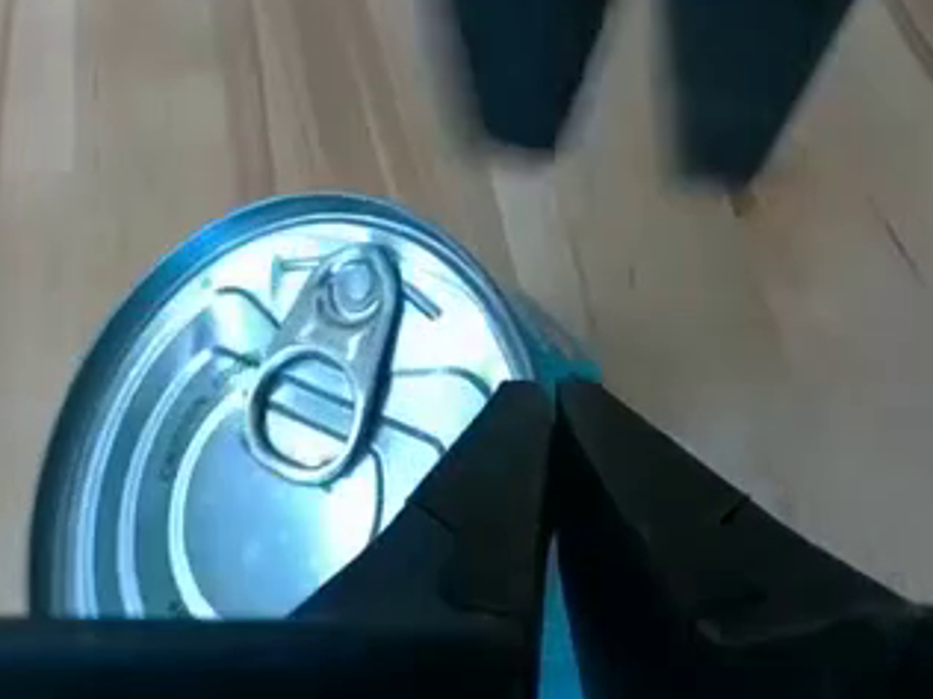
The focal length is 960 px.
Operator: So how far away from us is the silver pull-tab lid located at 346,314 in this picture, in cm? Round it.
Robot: 13 centimetres
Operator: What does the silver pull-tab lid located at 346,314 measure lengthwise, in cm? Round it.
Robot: 3 centimetres
